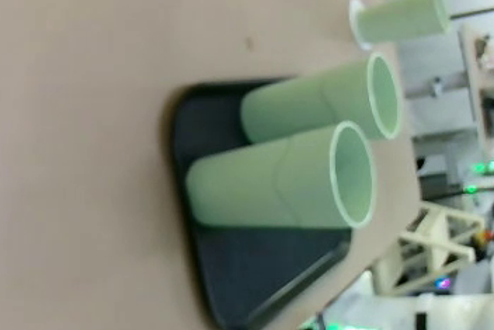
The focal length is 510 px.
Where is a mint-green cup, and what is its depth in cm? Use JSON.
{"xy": [303, 180], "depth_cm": 39.4}
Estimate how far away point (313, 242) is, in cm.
67.2
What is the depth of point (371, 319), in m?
1.01
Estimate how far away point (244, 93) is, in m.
0.57
